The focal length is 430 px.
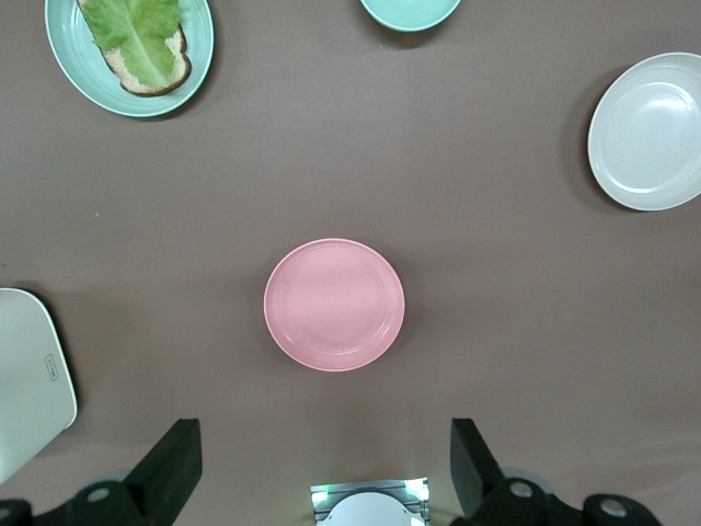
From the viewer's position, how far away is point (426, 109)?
55.7cm

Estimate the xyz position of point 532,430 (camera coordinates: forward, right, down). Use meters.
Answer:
(0.678, 0.287, 0.261)

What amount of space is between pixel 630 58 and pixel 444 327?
1.415ft

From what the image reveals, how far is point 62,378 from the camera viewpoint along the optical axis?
625 millimetres

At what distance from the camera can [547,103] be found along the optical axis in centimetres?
55.6

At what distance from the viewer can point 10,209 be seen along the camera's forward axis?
58.4 centimetres

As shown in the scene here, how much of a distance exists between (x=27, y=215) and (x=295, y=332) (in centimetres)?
40.7

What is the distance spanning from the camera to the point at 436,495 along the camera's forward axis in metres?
0.708

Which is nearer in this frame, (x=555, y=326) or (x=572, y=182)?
(x=572, y=182)

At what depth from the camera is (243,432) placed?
0.675 metres

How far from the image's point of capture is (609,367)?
65.2cm

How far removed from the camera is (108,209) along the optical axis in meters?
0.586

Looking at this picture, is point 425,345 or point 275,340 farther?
point 425,345

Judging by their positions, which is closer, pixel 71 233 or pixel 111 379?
pixel 71 233

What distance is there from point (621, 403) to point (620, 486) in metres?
0.157

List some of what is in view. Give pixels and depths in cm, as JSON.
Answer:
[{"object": "beige plate", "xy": [648, 132], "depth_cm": 55.7}, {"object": "pink plate", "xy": [334, 305], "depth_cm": 62.1}]

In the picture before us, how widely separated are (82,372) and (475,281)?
2.005ft

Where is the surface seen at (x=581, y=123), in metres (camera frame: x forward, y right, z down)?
(0.563, 0.303, -0.193)
